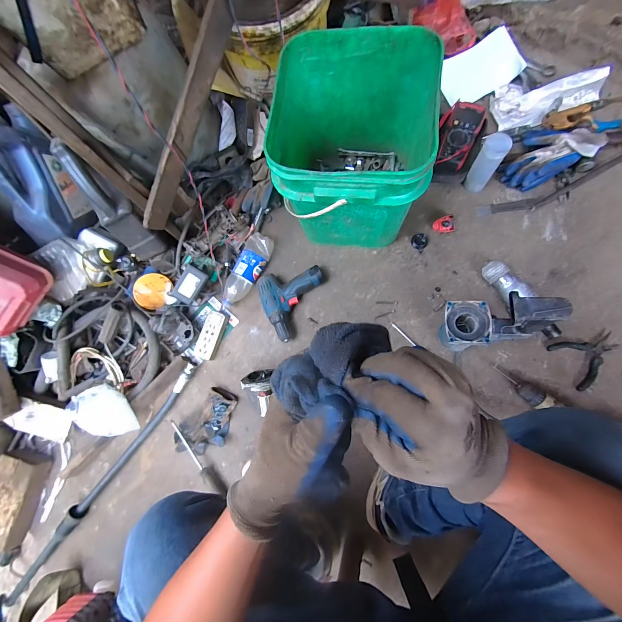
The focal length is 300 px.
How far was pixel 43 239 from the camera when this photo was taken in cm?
76.4

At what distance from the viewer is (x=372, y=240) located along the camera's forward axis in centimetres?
77.1

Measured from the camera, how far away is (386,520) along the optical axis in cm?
55.3

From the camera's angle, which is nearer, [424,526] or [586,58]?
[424,526]

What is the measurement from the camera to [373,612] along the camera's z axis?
40.7cm

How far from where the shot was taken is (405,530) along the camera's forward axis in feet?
1.686

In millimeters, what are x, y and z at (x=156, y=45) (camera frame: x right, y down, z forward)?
(-325, -557, 625)

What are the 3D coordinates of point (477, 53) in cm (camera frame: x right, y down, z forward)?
(48.7, -75.4, 87.3)

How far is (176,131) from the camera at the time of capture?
600mm

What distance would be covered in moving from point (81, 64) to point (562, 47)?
1.211 metres

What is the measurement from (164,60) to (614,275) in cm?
116.3

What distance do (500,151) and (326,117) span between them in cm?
42.1

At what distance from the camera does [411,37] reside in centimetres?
56.2

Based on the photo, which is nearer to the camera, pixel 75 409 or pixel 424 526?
pixel 424 526

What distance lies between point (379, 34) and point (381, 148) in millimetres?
271

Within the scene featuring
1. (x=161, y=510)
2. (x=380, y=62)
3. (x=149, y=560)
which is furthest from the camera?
(x=380, y=62)

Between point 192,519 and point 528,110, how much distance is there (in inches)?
47.02

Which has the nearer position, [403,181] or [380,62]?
[403,181]

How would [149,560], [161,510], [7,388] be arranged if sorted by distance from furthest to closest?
1. [7,388]
2. [161,510]
3. [149,560]

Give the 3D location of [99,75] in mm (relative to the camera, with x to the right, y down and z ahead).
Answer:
(-400, -446, 565)

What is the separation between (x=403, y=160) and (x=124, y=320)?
0.876 meters

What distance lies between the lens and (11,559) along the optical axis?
911mm

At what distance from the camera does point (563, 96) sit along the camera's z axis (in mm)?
810
